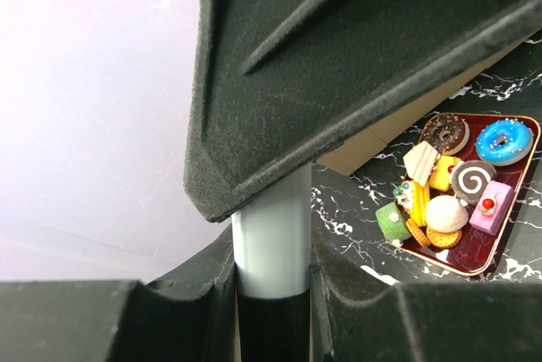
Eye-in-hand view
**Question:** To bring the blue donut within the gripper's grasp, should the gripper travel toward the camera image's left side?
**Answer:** no

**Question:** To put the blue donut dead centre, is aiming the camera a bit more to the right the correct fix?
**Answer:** yes

